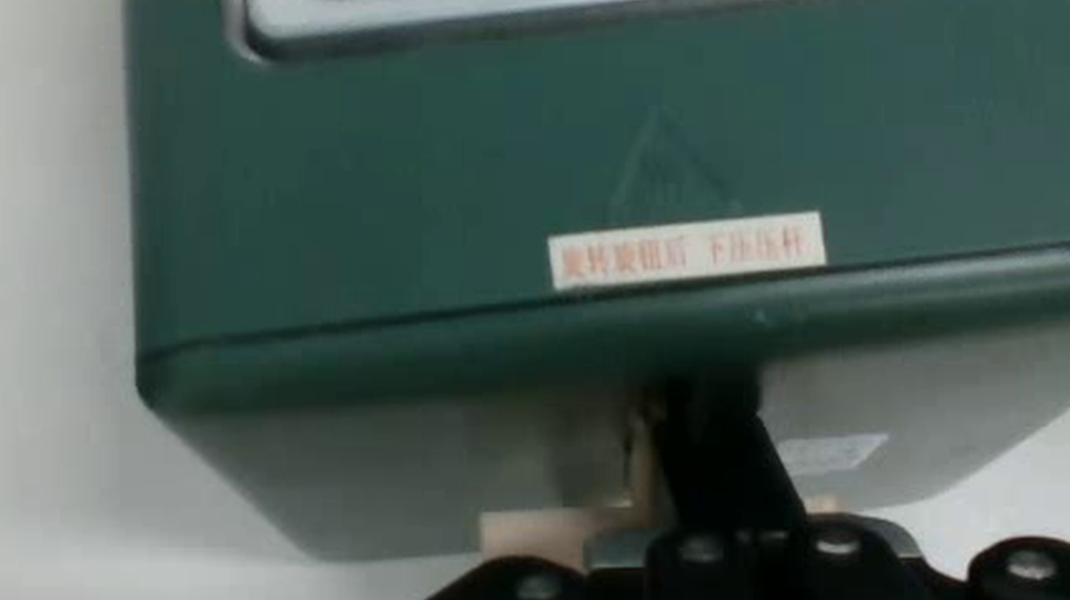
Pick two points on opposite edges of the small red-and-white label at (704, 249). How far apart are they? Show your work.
Real size ≈ 2.8 cm
Edge pixels: (552, 264), (822, 239)
Size in the image = sqrt((822 - 552)^2 + (264 - 239)^2) = 271 px
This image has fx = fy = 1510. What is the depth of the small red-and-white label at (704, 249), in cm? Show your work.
Depth = focal length * real size / size in the image = 1510 * 2.8 / 271 = 15.6 cm
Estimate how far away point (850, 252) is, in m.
0.155
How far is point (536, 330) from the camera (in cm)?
15.6
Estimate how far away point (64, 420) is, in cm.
32.0
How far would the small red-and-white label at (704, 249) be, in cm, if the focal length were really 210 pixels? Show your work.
Depth = focal length * real size / size in the image = 210 * 2.8 / 271 = 2.2 cm
